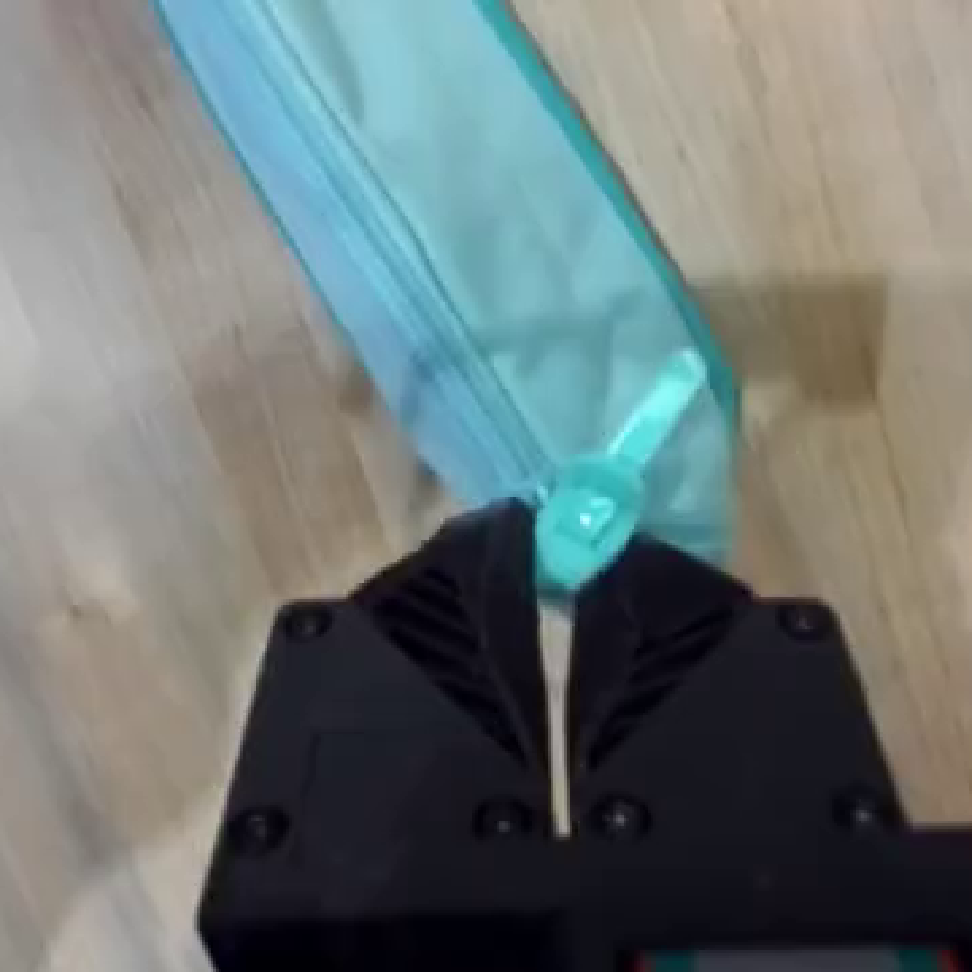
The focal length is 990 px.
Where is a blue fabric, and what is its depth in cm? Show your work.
Pixel: (492, 274)
Endpoints: (346, 336), (609, 172)
Size in pixels = sqrt((609 - 346)^2 + (336 - 172)^2) = 310 px
Actual size: about 9.0 cm
Distance = focal length * actual size / size in pixels = 990 * 9.0 / 310 = 28.7 cm
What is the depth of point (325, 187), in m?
0.271
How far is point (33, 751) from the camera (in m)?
0.358
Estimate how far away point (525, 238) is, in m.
0.264
